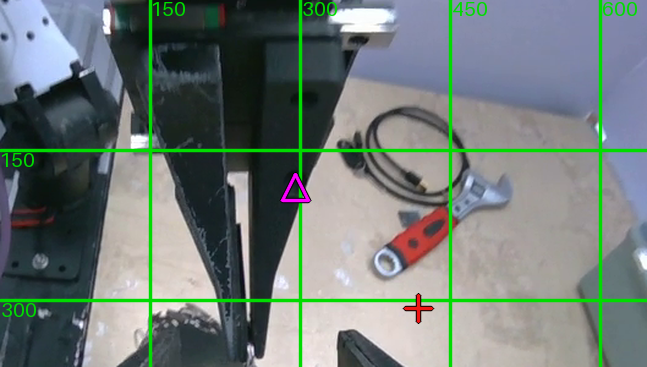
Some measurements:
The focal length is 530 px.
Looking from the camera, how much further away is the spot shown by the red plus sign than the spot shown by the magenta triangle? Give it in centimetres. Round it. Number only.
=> 40
